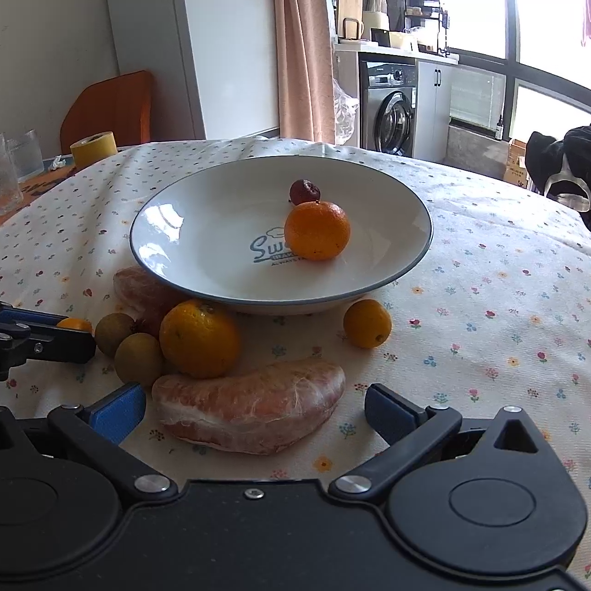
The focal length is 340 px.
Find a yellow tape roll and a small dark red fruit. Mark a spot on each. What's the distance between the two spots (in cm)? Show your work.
Yellow tape roll: pixel (94, 147), depth ≈ 47.7 cm
Small dark red fruit: pixel (303, 191), depth ≈ 26.9 cm
Gap in the image plane ≈ 34.3 cm
Depth gap = 47.7 − 26.9 = 20.8 cm
Distance = √(gap in the image plane² + depth gap²) = √(34.3² + 20.8²) = 40.1 cm
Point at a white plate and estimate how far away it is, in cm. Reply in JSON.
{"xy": [211, 232], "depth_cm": 26.2}
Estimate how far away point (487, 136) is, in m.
1.885
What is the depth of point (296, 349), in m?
0.180
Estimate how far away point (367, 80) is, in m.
1.261
